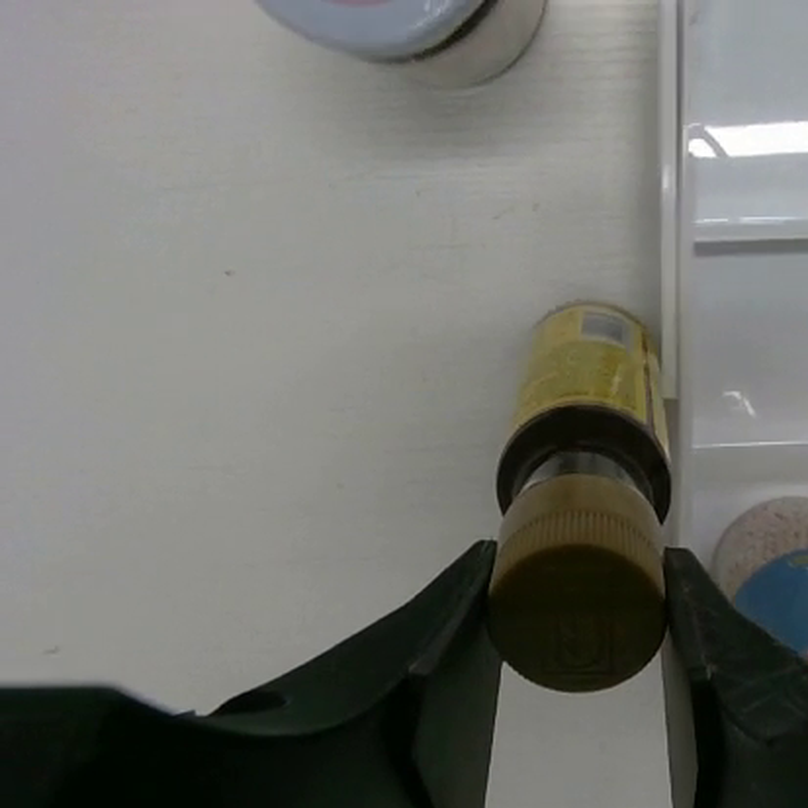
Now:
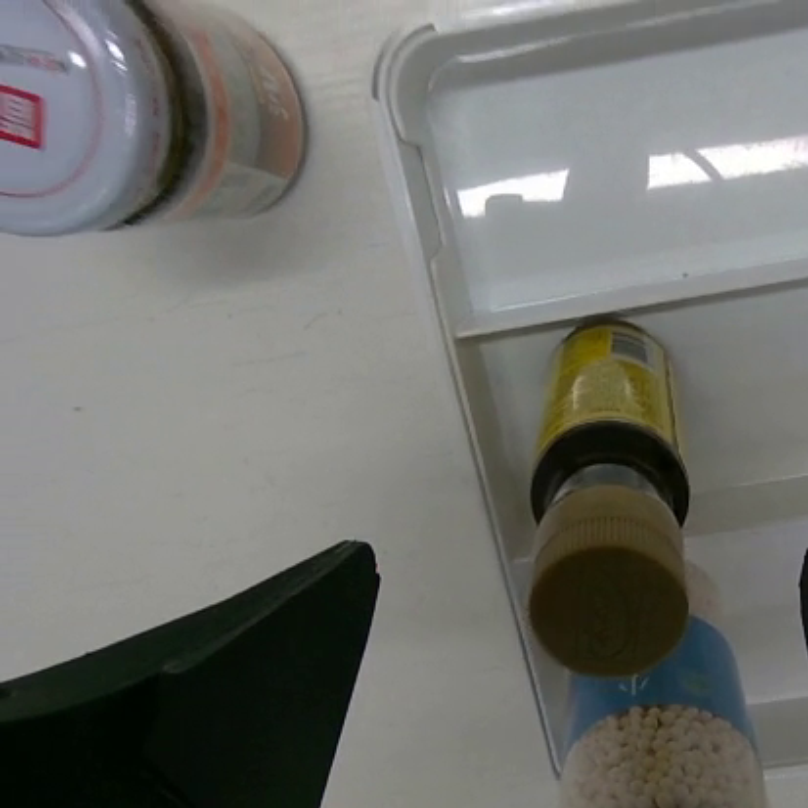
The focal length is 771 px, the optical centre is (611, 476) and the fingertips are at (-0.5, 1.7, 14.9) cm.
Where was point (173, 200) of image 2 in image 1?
[456, 46]
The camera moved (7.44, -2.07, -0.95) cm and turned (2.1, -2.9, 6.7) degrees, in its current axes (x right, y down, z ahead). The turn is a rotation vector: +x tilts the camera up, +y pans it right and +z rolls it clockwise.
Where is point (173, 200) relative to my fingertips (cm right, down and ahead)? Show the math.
Same point in image 1: (456, 46)
Lens distortion: small
Corrected for the turn = (456, 46) rotated by (-2.1, 2.9, -6.7) degrees = (453, 104)
Disparity in x = 453 − 173 = 280 px
Pixels from centre = 453 − 611 = -158 px
Depth = (focal length × move right − pixels from centre × move ahead) ÷ disparity = (771 × 7.44 − (-158) × (-0.95)) ÷ 280 = (5736.24 − 150.1) ÷ 280 = 5586.14 ÷ 280 = 20.0 cm
Right of the camera ≈ -11.5 cm
Down from the camera ≈ -7.3 cm
Offset = (right, down, depth) − fingertips = (-11.5, -7.3, 20.0) − (-0.5, 1.7, 14.9) = (-11.0, -9.0, 5.1) cm
If I closed now, would that point be between the fingertips? no
